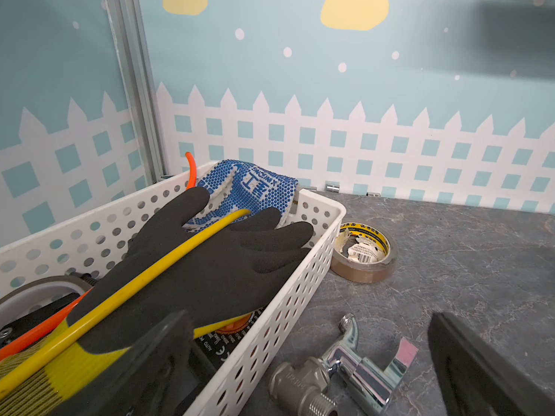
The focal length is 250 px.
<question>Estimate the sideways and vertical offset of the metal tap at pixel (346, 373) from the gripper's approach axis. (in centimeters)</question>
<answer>right 3.3 cm, down 12.4 cm</answer>
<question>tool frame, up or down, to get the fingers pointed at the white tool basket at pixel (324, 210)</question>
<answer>down</answer>
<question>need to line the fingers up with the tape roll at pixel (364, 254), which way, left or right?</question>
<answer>right</answer>
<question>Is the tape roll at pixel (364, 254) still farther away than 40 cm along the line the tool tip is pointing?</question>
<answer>no</answer>
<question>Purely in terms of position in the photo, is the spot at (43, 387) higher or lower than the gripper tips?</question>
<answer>lower</answer>
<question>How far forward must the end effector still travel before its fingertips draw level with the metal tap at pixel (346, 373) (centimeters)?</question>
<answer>approximately 5.2 cm</answer>
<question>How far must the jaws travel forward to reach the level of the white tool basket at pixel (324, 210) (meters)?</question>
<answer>approximately 0.187 m</answer>
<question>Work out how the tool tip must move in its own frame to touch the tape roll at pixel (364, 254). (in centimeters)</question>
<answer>right 7.8 cm, down 13.3 cm, forward 19.4 cm</answer>
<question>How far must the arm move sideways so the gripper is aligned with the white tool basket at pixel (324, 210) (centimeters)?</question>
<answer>right 2.3 cm</answer>
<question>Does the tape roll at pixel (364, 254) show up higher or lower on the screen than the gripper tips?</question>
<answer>higher</answer>
